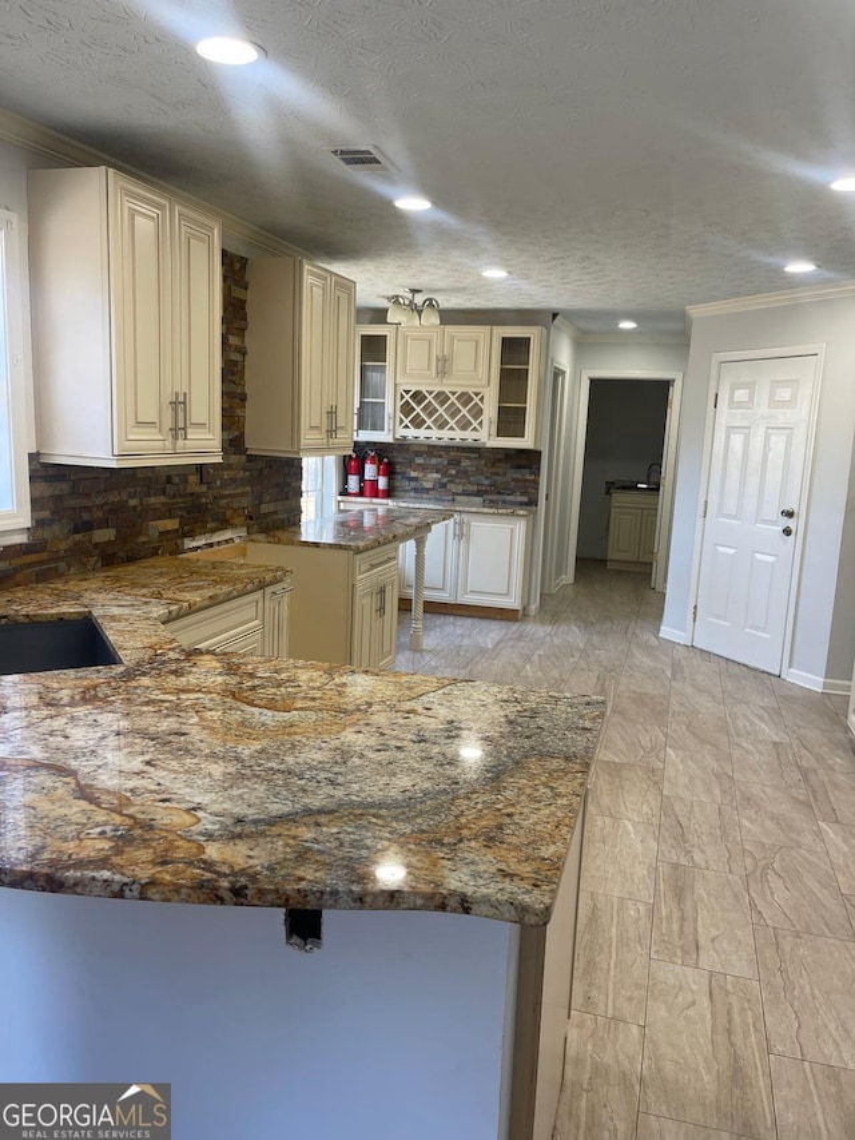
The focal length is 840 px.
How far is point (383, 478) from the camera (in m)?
7.012
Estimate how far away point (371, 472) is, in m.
6.977
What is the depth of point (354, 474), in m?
7.086
